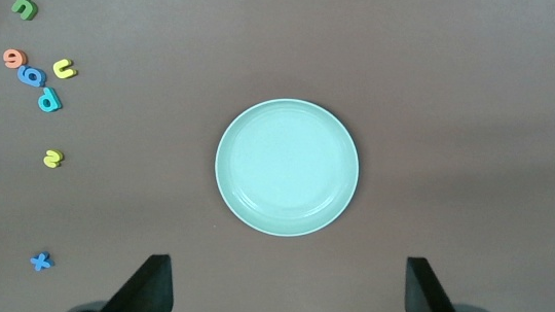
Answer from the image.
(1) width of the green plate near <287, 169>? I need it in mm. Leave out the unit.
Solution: 201
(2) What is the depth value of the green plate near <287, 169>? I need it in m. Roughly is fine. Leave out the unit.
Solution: 0.57
